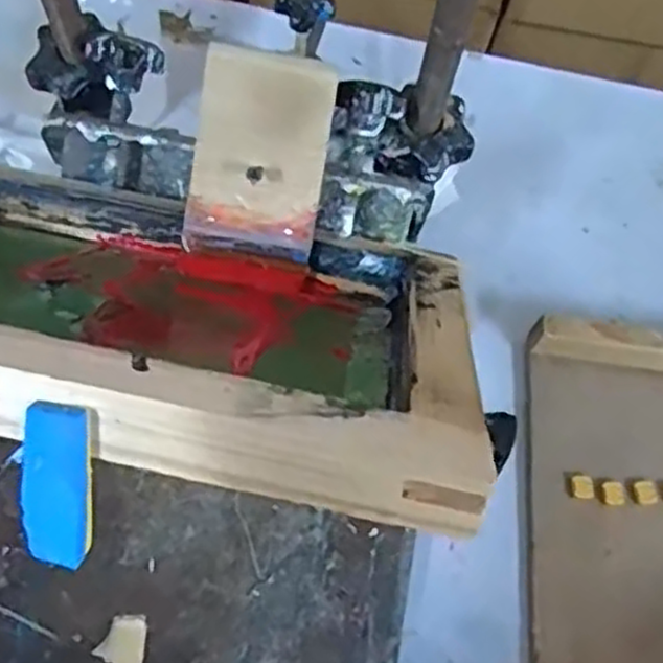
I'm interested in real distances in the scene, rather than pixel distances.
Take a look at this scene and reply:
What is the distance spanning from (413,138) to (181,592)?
27.1 centimetres

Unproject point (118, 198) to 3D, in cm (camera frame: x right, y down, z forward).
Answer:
(-11.2, -7.0, 40.8)

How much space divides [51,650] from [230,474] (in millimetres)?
239

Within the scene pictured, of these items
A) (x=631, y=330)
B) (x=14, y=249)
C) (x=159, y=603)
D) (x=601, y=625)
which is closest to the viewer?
(x=14, y=249)

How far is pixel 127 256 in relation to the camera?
390mm

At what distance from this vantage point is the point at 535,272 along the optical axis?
2.033ft

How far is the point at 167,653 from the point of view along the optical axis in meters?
0.418

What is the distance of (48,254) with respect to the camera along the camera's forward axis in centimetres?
38.1

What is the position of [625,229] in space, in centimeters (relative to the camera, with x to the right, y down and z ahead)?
(23.8, -8.3, 65.1)

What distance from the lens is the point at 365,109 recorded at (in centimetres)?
37.4

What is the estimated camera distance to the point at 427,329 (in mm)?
321

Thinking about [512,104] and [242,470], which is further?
[512,104]

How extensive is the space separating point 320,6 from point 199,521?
1.052 feet

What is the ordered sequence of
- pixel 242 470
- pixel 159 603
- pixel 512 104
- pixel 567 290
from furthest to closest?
pixel 512 104 > pixel 567 290 > pixel 159 603 > pixel 242 470

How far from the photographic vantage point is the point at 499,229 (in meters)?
0.630

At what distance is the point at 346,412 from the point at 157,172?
0.232 metres

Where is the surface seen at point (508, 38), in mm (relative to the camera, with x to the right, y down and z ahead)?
(250, -415, 1116)

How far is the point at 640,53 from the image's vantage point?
3.629ft

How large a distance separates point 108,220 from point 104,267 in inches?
1.46

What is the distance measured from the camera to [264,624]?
428 mm

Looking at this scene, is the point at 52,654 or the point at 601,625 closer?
the point at 52,654

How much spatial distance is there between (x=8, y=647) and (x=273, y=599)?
13.9 cm

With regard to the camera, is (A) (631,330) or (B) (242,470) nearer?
(B) (242,470)
